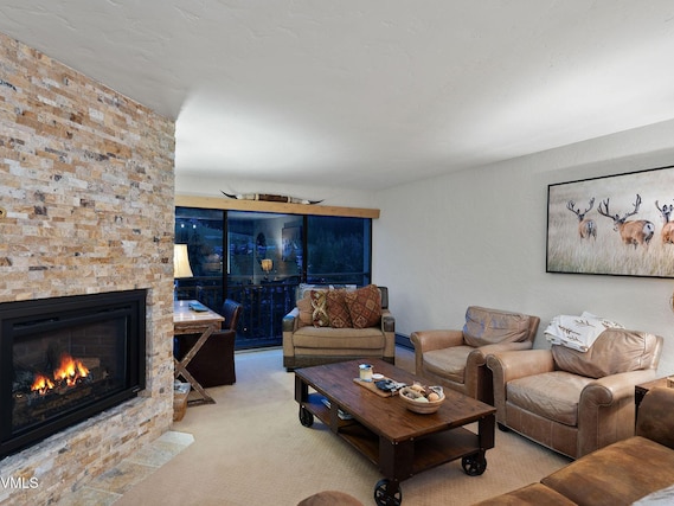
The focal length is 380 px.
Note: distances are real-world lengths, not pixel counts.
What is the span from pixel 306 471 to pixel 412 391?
2.78ft

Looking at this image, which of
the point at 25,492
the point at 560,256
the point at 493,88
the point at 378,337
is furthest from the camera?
the point at 378,337

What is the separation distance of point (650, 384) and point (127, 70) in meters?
3.58

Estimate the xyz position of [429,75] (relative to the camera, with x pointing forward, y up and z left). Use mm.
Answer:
(2147, 997, -517)

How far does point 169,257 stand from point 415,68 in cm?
212

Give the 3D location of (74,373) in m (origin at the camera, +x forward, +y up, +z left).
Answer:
(2.30, -0.74, 1.60)

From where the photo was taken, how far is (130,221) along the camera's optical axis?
2.50 metres

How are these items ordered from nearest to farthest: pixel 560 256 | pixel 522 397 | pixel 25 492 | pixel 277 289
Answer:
pixel 25 492 < pixel 522 397 < pixel 560 256 < pixel 277 289

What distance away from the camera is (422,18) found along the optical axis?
163cm

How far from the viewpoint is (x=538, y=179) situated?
3750mm

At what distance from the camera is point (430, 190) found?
5.07m

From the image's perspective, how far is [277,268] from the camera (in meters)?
5.79

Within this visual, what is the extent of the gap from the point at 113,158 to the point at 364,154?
7.59 feet

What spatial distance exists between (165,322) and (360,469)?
67.7 inches

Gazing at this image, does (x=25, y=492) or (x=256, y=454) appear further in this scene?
(x=256, y=454)

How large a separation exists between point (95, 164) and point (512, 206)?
3.71m

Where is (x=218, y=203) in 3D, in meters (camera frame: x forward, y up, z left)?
(5.02, 0.66, 1.57)

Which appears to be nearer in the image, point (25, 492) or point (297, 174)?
point (25, 492)

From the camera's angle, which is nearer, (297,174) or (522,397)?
(522,397)

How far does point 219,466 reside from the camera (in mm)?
2448

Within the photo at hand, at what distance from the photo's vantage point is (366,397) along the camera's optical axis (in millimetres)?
2573

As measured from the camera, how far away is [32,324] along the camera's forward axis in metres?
1.97

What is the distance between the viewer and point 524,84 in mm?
2270
